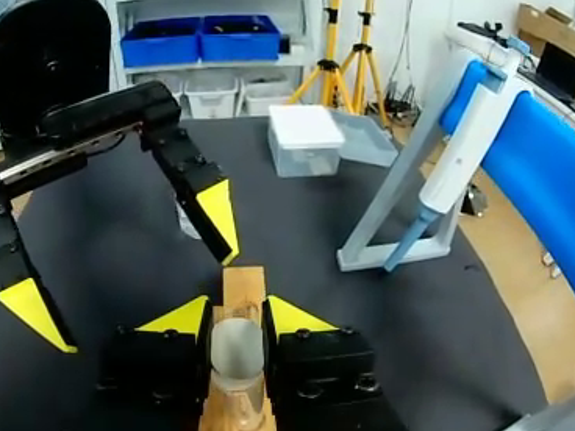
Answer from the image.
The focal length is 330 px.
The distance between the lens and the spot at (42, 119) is 130 mm.
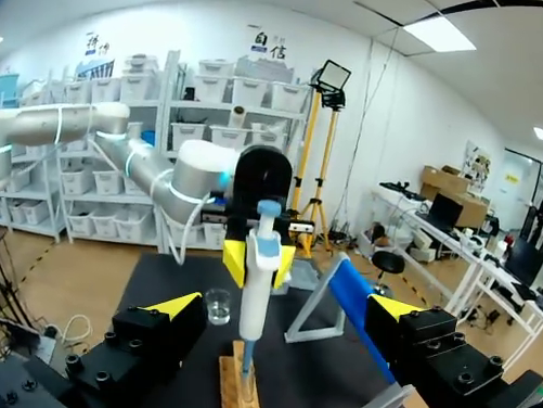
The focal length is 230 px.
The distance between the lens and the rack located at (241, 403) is 276 mm.
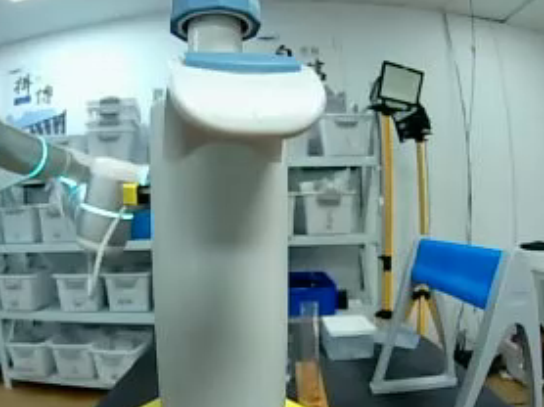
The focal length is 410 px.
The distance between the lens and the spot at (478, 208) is 2753 mm.
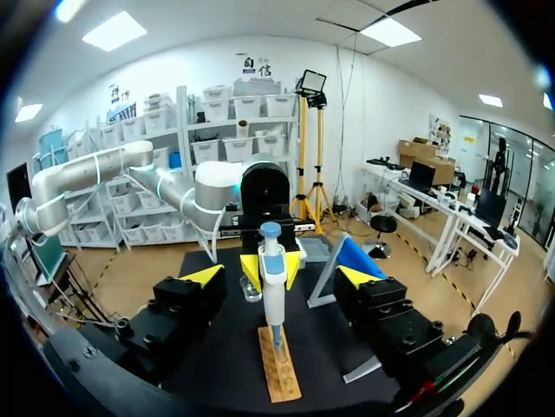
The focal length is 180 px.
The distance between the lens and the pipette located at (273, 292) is 156 mm.
